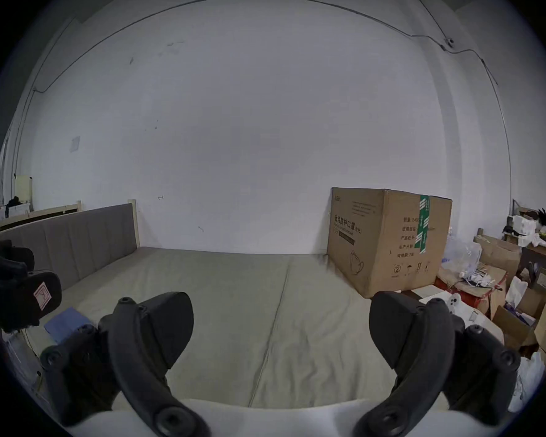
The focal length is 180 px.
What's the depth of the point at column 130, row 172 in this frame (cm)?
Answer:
108.0 centimeters.
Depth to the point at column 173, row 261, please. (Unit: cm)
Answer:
98.7 centimeters.
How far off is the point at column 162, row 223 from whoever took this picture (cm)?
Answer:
116.8 centimeters.
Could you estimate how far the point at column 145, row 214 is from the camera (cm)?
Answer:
114.7 centimeters.
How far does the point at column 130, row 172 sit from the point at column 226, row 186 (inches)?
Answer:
33.4 inches.
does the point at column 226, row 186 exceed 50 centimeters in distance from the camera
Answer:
Yes.
